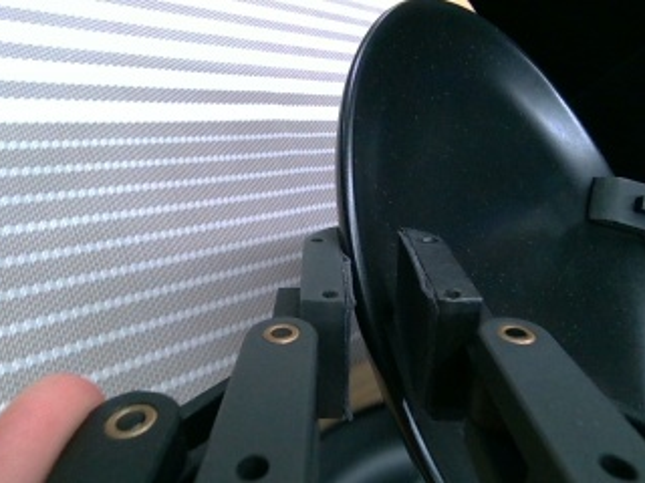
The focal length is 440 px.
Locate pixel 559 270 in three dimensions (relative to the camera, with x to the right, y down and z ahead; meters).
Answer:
(0.105, 0.013, 0.191)

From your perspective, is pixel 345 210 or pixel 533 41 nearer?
pixel 345 210

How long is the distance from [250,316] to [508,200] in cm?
12.8

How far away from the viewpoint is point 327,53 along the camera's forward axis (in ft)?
1.121

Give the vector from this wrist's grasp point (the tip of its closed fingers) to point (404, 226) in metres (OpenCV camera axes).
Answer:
(0.013, -0.012, 0.024)

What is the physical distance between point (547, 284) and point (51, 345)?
0.197 m

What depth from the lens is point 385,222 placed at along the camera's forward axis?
0.126 meters

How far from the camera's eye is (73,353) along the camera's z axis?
162 mm

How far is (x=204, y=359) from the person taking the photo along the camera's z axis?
0.186 meters

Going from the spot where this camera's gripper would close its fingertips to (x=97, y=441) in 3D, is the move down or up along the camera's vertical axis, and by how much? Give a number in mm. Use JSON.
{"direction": "down", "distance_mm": 17}

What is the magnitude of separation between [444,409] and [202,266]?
0.491 ft

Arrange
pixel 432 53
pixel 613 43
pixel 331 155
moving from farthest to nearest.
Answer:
pixel 613 43 > pixel 331 155 > pixel 432 53

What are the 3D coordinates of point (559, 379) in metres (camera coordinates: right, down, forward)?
(0.032, 0.018, 0.057)

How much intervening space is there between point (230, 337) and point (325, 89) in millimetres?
201

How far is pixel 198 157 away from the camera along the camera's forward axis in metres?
0.231

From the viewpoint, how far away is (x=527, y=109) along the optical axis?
0.663 ft

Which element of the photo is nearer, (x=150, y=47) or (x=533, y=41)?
(x=150, y=47)

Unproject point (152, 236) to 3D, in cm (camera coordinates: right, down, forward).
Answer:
(-7.6, -0.2, 19.8)

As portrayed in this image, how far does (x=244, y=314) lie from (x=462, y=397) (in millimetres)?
142

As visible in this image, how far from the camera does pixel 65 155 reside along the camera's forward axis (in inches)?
7.61

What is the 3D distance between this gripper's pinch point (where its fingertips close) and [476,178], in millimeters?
90

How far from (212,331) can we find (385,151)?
111 mm

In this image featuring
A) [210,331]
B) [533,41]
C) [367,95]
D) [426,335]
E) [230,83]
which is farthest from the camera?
[533,41]

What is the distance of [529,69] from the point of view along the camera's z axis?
200 millimetres

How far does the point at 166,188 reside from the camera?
0.213 m

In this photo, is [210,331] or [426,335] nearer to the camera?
[426,335]

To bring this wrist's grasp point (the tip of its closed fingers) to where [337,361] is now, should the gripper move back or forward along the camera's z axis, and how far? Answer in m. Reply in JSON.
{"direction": "back", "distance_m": 0.036}
